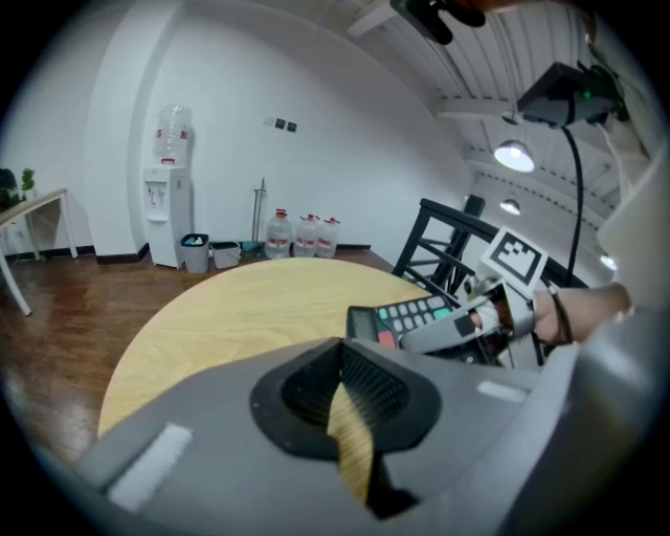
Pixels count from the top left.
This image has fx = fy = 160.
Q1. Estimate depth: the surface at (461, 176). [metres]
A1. 3.316 metres.

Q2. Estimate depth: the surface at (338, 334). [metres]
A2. 0.212 metres.

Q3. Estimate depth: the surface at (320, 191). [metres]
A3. 1.753 metres.

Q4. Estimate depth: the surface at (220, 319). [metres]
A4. 0.169 metres.

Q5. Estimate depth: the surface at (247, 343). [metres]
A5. 0.157 metres.

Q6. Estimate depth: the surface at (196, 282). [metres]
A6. 1.008 metres.

